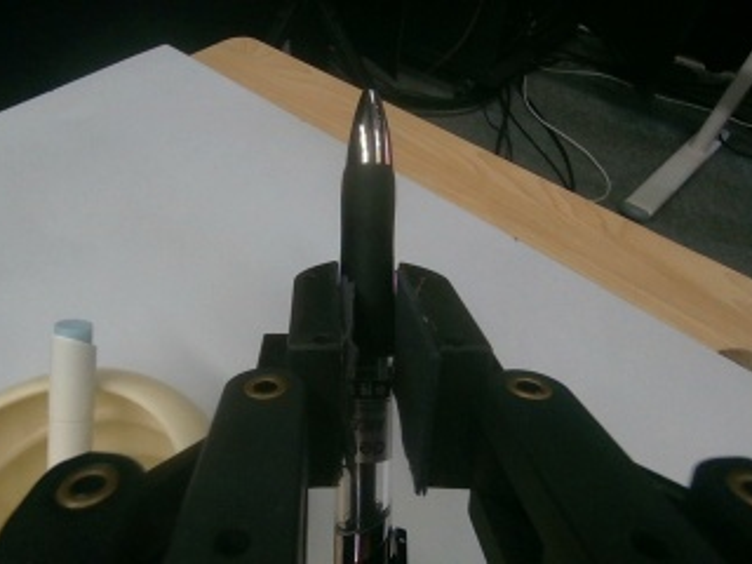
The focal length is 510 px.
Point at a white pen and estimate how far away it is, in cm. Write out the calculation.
Position in the image: (74, 351)
Edge pixels: (49, 393), (91, 394)
Size in pixels = √((91 − 49)² + (394 − 393)²) = 42 px
Physical size ≈ 1.1 cm
Distance from the camera = focal length × physical size ÷ size in pixels = 510 × 1.1 ÷ 42 = 13.4 cm
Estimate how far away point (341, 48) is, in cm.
142.9
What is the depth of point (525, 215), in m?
0.38
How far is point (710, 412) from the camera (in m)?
0.26
